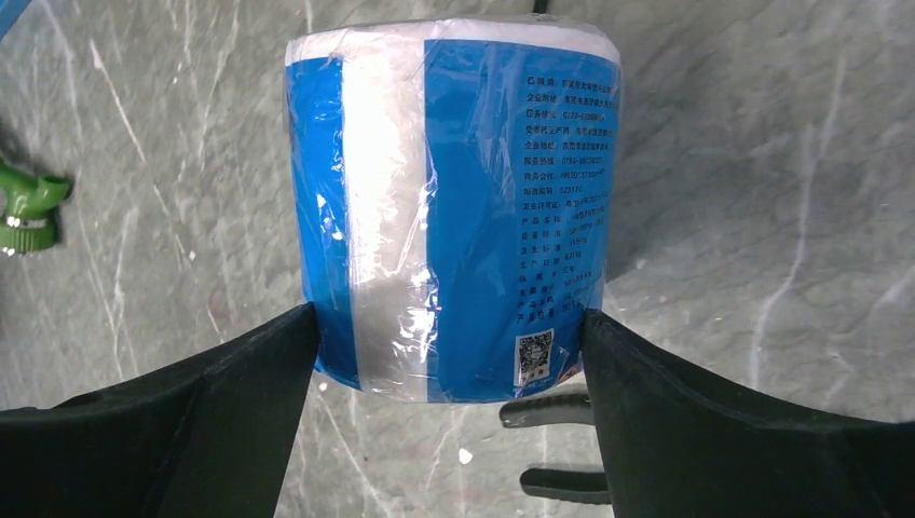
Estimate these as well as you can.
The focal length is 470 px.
### Which of the green nozzle or the roll could the wrist camera touch with a shorter straight move?
(a) the roll
(b) the green nozzle
(a)

### With x increasing rightward, is the step dx from the image centre to the green nozzle positive?
(a) no
(b) yes
(a)

### If the two objects were slid sideways until they lined up along the camera's line of sight, which would be blocked from view, the green nozzle or the roll?
(a) the green nozzle
(b) the roll
(a)

### Which appears later when sweeping across the photo from left to right, the roll or the green nozzle?
(a) the green nozzle
(b) the roll
(b)

